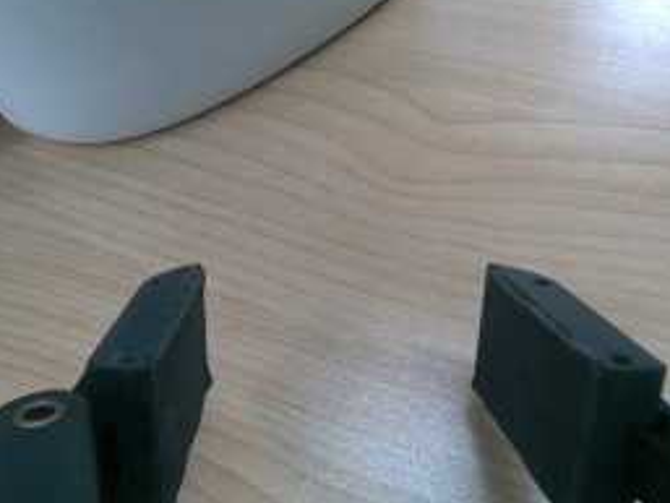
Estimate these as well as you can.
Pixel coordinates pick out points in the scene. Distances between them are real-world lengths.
Going straight from point x=126, y=441 to point x=162, y=355 covers 1.1 cm.
The picture puts point x=162, y=355 at a depth of 7.1 cm.
Compared with point x=246, y=373, point x=241, y=225 is farther from the lens by 2.6 cm.
Seen from the camera, point x=371, y=142 lies at a depth of 16.0 cm.
The depth of point x=282, y=27 exceeds that of point x=126, y=441 by 10.0 cm.
Point x=160, y=108 appears at a camera distance of 16.0 cm.
Between point x=282, y=27 and point x=246, y=373, the distance is 10.4 cm.
Measured point to point, point x=371, y=142 and point x=160, y=108 are 6.1 cm apart.
